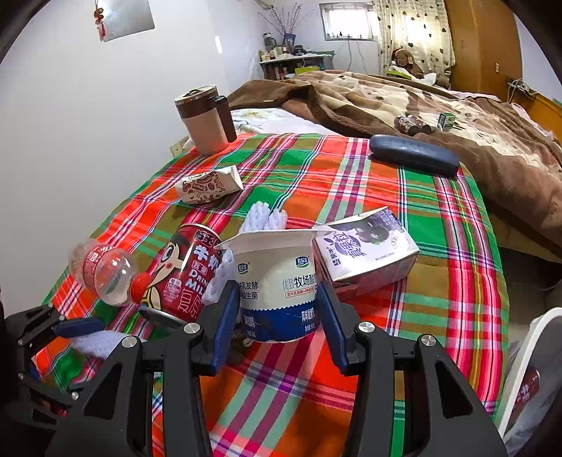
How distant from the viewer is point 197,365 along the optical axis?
2.51 inches

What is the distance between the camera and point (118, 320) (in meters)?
0.170

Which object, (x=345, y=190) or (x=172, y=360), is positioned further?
(x=345, y=190)

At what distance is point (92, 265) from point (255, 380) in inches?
7.09

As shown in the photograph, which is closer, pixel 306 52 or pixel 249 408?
pixel 249 408

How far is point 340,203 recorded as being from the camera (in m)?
0.230

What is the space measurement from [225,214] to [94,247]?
16.1 cm

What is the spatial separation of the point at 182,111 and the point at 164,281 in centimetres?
34.1

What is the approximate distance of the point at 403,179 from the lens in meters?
0.241

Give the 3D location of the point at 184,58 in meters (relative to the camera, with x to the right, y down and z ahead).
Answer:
(-0.639, -1.229, 1.051)

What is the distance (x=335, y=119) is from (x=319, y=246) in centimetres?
50.6

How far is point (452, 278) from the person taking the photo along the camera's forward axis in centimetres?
13.7

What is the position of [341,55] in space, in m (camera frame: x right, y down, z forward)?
(0.753, -2.028, 1.758)

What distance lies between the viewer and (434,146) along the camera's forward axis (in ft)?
0.809

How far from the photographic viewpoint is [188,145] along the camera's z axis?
25.88 inches

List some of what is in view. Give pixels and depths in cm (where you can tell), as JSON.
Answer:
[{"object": "white bin", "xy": [529, 379]}, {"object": "bottle", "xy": [105, 270], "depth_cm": 15.5}, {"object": "purple milk carton", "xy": [366, 250], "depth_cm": 13.9}, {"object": "brown blanket", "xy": [439, 105], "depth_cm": 72.0}, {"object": "white-and-blue yogurt cup", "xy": [276, 281], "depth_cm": 11.1}, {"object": "brown-lidded mug", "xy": [205, 120], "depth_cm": 34.9}]

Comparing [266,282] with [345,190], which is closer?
[266,282]

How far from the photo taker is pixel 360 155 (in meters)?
0.296
